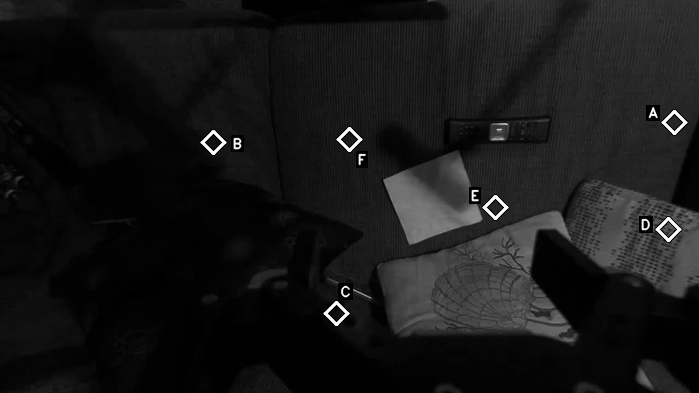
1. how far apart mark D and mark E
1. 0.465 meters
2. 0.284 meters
2
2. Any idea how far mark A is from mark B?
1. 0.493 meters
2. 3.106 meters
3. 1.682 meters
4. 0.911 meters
4
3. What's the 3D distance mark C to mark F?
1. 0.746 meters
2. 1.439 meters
1
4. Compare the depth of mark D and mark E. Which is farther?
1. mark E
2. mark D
1
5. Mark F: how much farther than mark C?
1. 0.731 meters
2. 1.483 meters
1
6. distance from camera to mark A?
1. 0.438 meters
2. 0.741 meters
2
